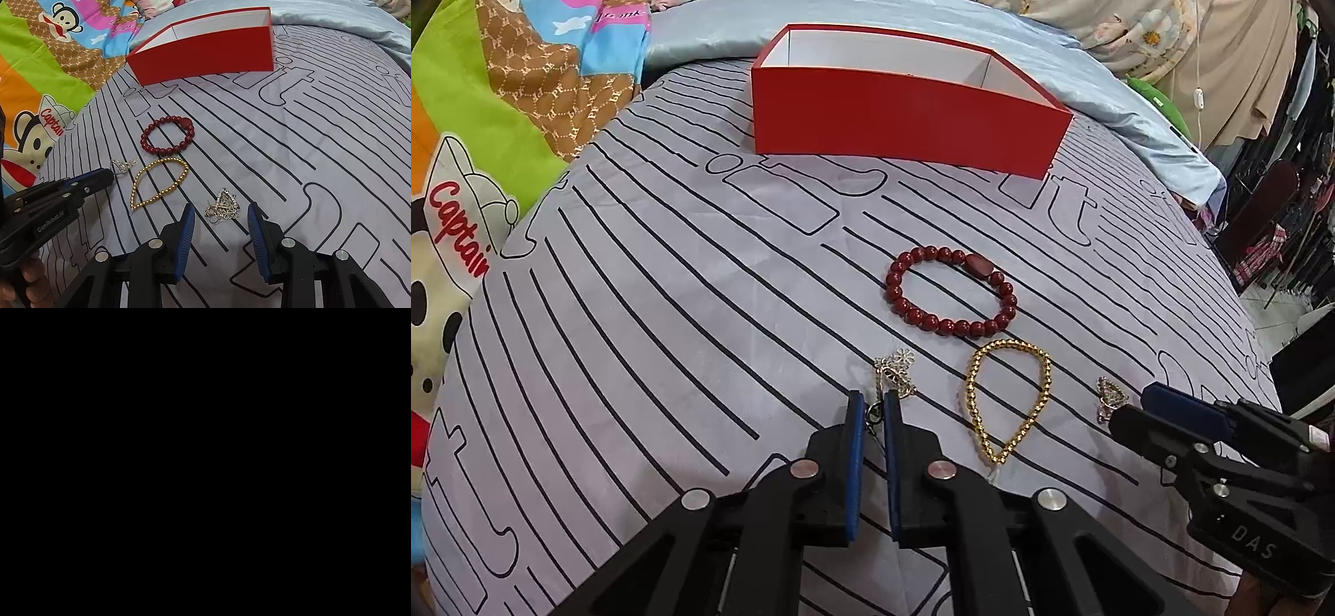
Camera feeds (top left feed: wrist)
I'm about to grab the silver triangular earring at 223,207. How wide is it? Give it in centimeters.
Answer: 2.7 cm, roughly.
